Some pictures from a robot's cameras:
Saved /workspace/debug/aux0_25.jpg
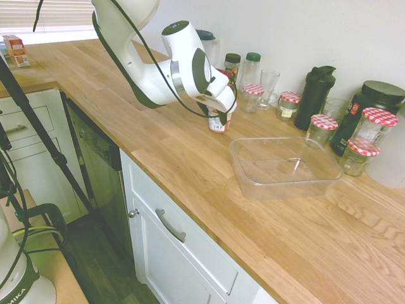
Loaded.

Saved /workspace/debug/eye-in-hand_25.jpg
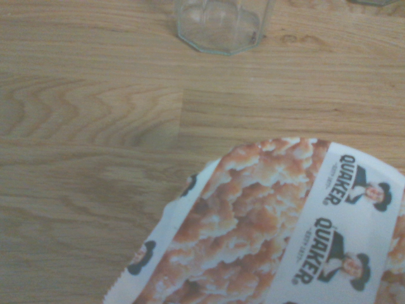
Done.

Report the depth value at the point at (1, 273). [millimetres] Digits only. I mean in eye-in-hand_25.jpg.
185
